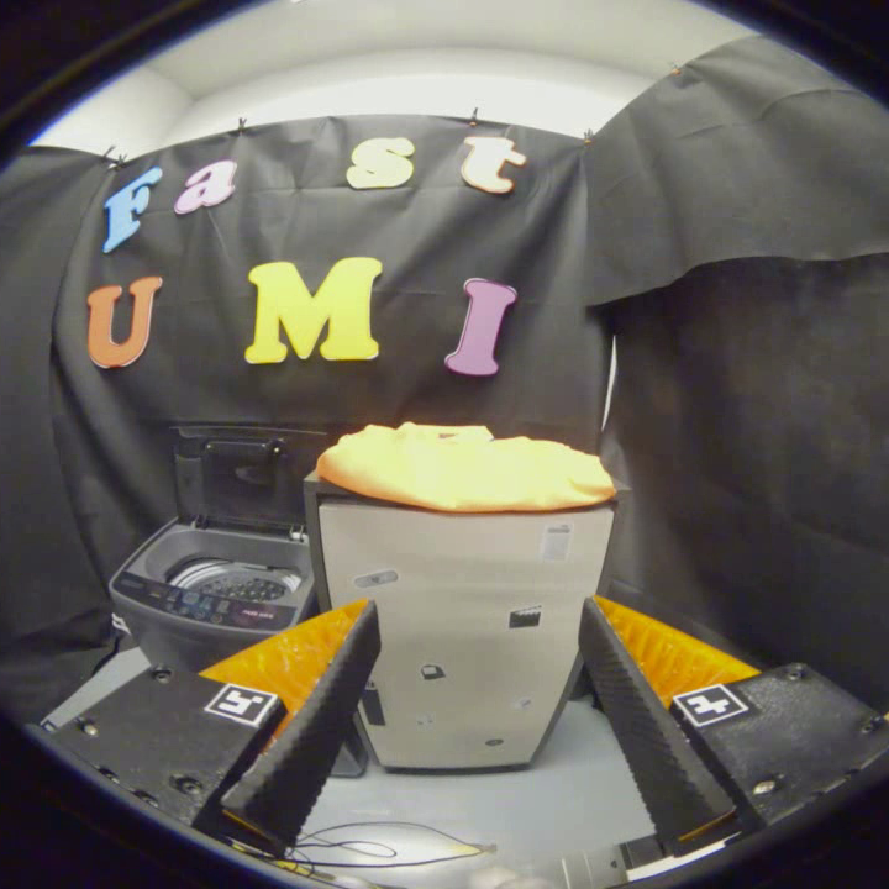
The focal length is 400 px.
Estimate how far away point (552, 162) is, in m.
0.877
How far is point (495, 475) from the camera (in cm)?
45.6
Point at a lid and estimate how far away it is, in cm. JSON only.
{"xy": [242, 464], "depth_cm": 65.6}
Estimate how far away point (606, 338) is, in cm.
97.2
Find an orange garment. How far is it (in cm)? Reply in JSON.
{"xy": [434, 467], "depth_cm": 45.8}
